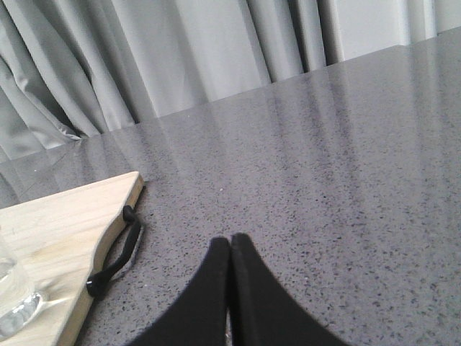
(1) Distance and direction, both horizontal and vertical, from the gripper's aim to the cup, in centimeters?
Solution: 15.1 left, then 10.7 down
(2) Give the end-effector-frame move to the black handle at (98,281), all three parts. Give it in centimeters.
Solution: 9.7 left, then 9.8 down, then 11.4 forward
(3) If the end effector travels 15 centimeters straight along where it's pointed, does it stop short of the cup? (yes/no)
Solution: no
